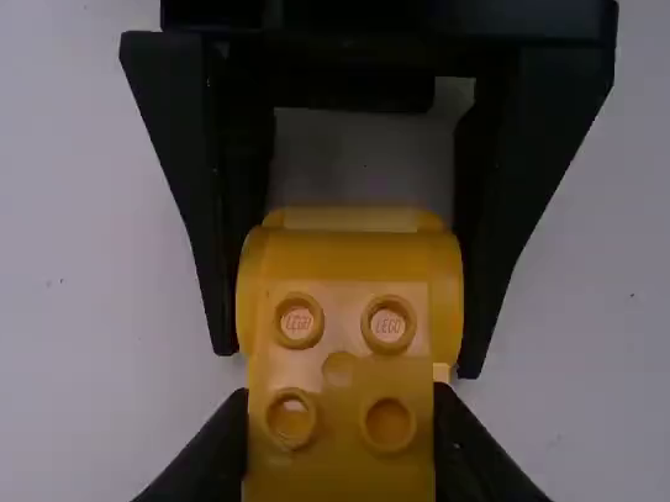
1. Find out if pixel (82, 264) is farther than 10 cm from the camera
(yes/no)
Yes.
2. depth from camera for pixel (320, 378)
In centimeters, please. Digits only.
8.7
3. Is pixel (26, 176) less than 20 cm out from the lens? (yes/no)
Yes.
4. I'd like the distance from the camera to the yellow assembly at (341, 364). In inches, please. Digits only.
3.5
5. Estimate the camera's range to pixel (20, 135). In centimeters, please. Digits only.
16.9
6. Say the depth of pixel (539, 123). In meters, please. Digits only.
0.092
